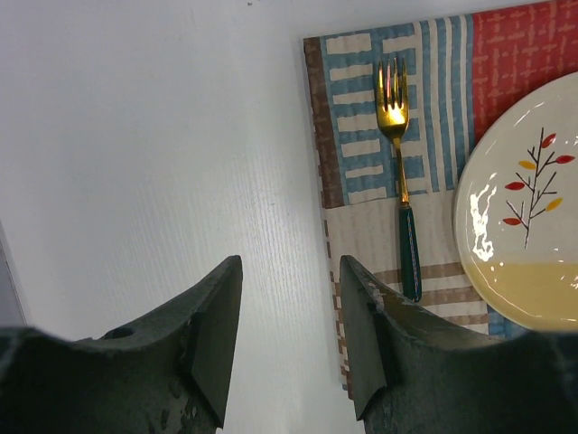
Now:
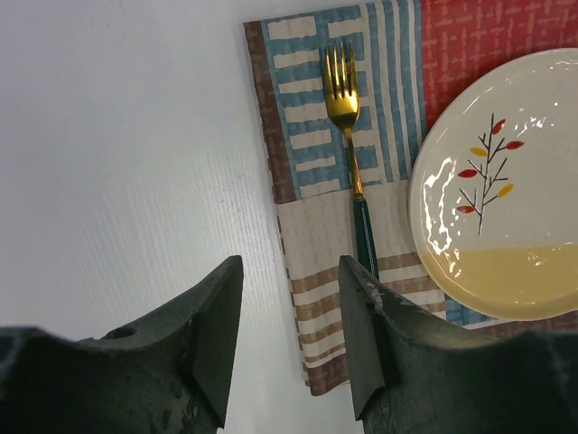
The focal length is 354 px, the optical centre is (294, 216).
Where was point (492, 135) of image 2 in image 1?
[541, 148]
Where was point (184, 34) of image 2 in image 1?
[247, 49]
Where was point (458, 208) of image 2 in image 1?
[504, 220]
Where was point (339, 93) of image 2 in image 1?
[389, 105]
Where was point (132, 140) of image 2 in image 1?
[193, 144]
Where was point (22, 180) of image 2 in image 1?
[93, 177]
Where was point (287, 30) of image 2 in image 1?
[344, 45]
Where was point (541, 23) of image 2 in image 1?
out of view
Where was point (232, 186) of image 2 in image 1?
[283, 190]
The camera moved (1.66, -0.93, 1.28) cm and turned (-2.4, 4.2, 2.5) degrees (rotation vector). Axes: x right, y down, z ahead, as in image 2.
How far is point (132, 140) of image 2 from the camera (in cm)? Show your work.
In image 1: (193, 144)
Lens distortion: small
With the camera's turn undone = (193, 144) rotated by (2.4, -4.2, -2.5) degrees = (160, 132)
Parallax in x = 160 - 132 = 28 px
Pixels from centre = 160 - 294 = -134 px
Depth = (focal length · move right - pixels from centre · move ahead) / parallax = (354 · 1.66 - (-134) · 1.28) / 28 = (587.64 - (-171.52)) / 28 = 759.16 / 28 = 27.1 cm
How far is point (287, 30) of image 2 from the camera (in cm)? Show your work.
In image 1: (344, 45)
Lens distortion: small
With the camera's turn undone = (344, 45) rotated by (2.4, -4.2, -2.5) degrees = (311, 26)
Parallax in x = 311 - 287 = 24 px
Pixels from centre = 311 - 294 = 17 px
Depth = (focal length · move right - pixels from centre · move ahead) / parallax = (354 · 1.66 - 17 · 1.28) / 24 = (587.64 - 21.76) / 24 = 565.88 / 24 = 23.6 cm
